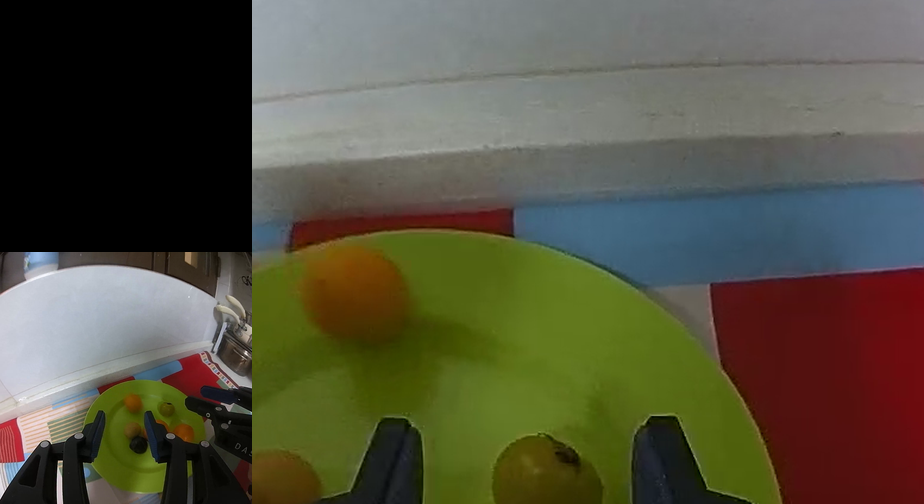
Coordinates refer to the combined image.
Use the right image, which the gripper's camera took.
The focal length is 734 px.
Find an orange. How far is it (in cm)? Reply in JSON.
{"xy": [353, 292], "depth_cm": 23.0}
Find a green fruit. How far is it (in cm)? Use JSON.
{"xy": [547, 481], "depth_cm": 17.5}
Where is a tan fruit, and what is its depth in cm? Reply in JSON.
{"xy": [269, 490], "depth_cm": 18.2}
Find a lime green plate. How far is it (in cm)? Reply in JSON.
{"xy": [669, 372], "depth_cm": 20.7}
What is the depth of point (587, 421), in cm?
20.9
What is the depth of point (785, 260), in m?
0.244
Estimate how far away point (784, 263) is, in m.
0.244
